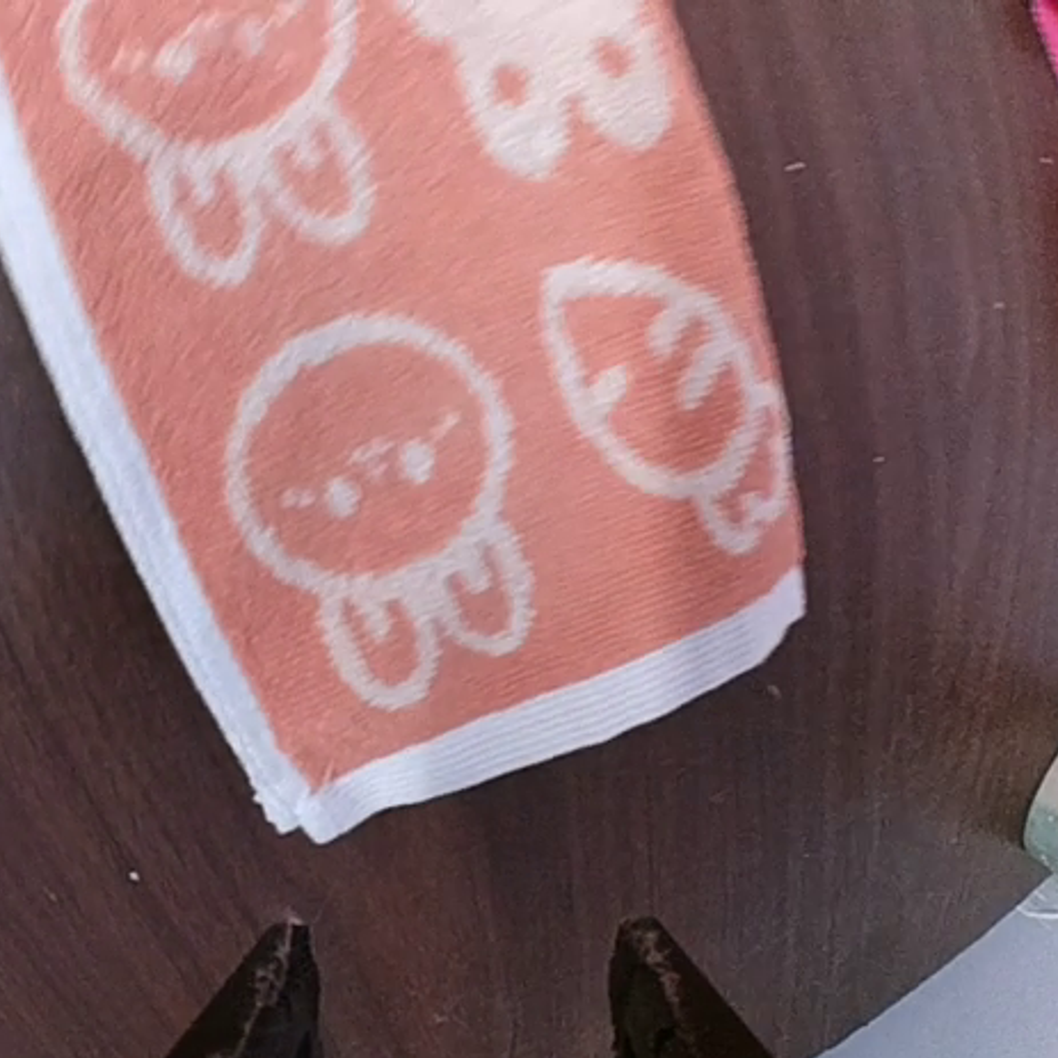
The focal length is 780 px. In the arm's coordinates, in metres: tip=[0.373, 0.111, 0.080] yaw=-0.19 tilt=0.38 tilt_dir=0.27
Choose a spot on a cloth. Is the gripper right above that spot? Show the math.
Cloth: pixel (385, 279)
Where the gripper would land: (371, 773)
Gap right in the image ≈ 0.008 m
Gap up in the image ≈ 0.088 m
Image right, in the arm's axes = (cos(yaw), sin(yaw)) = (cos(-0.19), sin(-0.19)) = (0.982, -0.189)
Image up, in the arm's axes = (-sin(yaw), cos(yaw)) = (0.189, 0.982)
Move = gap right · image right + gap up · image up = 0.008 · (0.982, -0.189) + 0.088 · (0.189, 0.982) = (0.024, 0.085) m
New position = tip + move = (0.373, 0.111) + (0.024, 0.085) = (0.397, 0.196) m
Distance to move = √(0.024² + 0.085²) = 0.088 m
Lined up (within 0.02 m)? 0.088 ≥ 0.02, so no
